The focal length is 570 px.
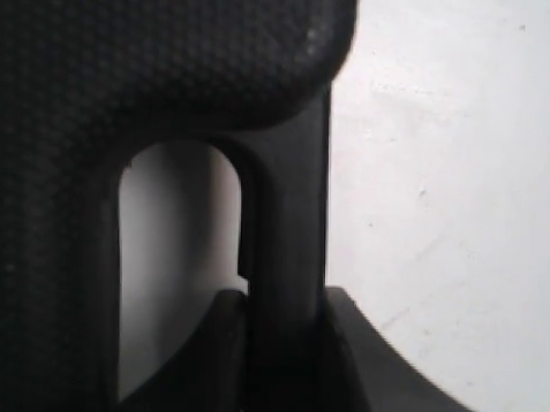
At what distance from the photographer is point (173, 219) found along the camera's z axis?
13.3cm

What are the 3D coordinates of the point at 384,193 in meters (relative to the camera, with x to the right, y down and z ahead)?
(0.028, -0.003, 0.145)

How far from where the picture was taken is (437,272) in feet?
0.49

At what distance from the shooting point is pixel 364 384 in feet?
0.26

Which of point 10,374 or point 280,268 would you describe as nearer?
point 10,374

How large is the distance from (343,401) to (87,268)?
0.127ft

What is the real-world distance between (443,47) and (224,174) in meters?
0.06

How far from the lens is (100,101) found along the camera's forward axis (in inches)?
2.82

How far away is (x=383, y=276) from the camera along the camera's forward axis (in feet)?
0.48

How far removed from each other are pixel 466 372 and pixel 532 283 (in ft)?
0.10

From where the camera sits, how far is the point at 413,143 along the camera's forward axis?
0.14 metres

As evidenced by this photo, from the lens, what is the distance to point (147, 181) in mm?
130

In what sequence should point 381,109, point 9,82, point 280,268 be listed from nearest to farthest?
point 9,82 < point 280,268 < point 381,109

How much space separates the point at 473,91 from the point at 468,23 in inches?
0.67

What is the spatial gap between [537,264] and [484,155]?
0.04 metres

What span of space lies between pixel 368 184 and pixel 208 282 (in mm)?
47

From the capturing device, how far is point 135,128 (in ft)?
0.25

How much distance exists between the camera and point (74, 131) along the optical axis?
0.07m

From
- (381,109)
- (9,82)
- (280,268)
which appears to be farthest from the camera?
(381,109)

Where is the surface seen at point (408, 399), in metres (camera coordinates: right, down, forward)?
(0.018, 0.026, 0.076)

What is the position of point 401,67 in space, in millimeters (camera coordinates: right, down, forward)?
(32, -35, 142)

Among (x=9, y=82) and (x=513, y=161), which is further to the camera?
(x=513, y=161)

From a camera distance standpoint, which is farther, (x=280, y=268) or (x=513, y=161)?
(x=513, y=161)
